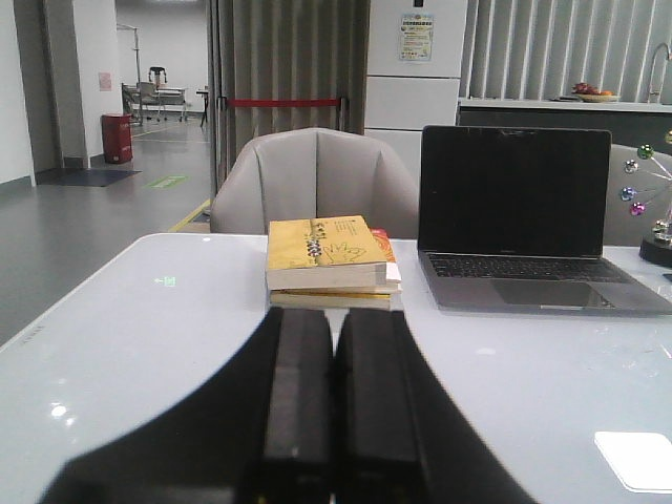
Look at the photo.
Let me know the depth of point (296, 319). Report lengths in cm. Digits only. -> 10.8
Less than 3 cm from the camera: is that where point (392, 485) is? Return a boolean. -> False
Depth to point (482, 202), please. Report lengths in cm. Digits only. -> 85.7
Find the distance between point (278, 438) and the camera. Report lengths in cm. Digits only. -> 7.3
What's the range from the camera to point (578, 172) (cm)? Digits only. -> 84.9
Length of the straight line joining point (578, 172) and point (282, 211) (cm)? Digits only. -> 66.2
